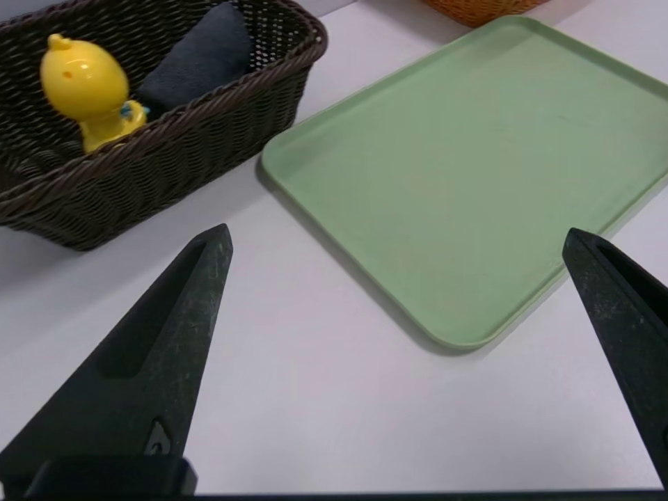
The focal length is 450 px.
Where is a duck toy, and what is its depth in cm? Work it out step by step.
Pixel: (83, 75)
Endpoints: (53, 106), (120, 66)
Apparent span = √((120 - 53)² + (106 - 66)²) = 78 px
True span ≈ 5.3 cm
Depth = focal length × true span / apparent span = 450 × 5.3 / 78 = 30.6 cm
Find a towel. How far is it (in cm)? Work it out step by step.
Pixel: (203, 63)
Endpoints: (137, 91), (246, 31)
Apparent span = √((246 - 137)² + (91 - 31)²) = 124 px
True span ≈ 11.1 cm
Depth = focal length × true span / apparent span = 450 × 11.1 / 124 = 40.3 cm
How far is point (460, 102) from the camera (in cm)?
45.9
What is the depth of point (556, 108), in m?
0.452
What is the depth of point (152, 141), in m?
0.299
